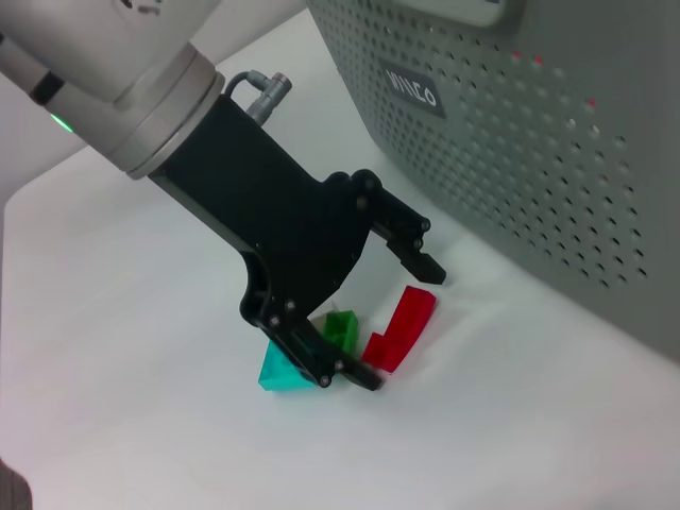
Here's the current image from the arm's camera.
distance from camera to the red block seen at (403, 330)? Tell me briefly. The red block seen at (403, 330) lies at roughly 13.0in from the camera.
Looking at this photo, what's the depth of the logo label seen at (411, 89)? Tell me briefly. The logo label seen at (411, 89) sits 12.0in from the camera.
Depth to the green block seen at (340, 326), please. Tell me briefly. The green block seen at (340, 326) sits 13.9in from the camera.
